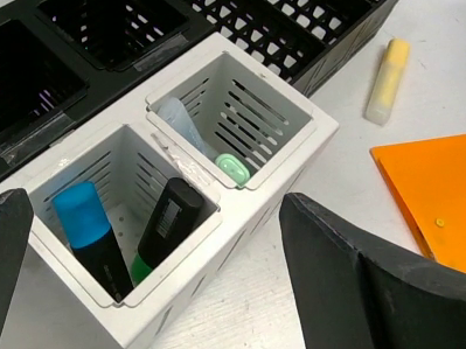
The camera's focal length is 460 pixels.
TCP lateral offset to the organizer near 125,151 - left: 0.9 inches
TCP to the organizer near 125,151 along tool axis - 4.0 inches
